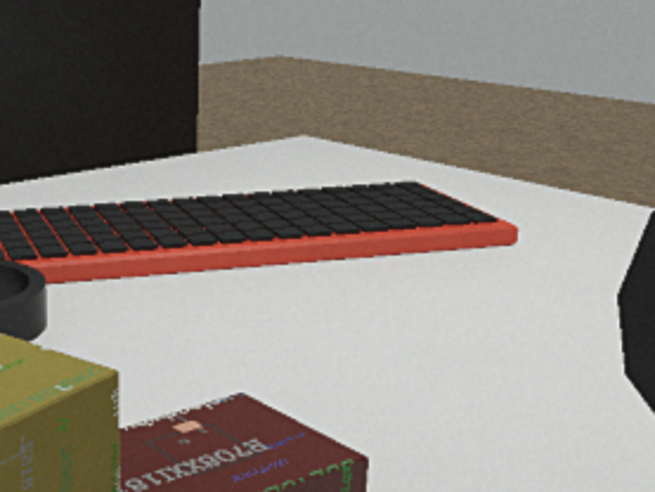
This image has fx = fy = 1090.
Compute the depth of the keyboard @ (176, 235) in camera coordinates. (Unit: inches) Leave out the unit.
27.3

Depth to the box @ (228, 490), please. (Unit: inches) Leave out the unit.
14.5

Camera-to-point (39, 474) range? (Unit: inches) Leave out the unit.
12.0

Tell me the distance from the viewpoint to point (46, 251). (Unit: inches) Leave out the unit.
25.4

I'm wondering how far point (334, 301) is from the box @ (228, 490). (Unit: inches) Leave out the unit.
10.9

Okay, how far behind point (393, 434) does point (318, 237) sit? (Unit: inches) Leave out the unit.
9.2

